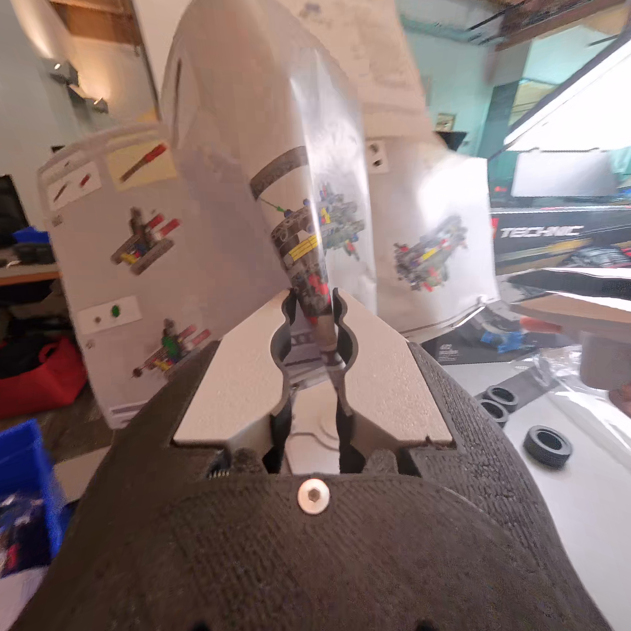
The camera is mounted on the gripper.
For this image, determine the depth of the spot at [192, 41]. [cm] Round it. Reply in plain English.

About 12 centimetres.

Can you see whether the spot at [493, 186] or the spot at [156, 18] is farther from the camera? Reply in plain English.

My answer is the spot at [493, 186].

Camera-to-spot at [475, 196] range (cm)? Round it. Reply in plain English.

I'd say 33 centimetres.

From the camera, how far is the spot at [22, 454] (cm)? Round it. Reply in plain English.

Somewhere near 26 centimetres.

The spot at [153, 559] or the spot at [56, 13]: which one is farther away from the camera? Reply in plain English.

The spot at [56, 13] is farther.

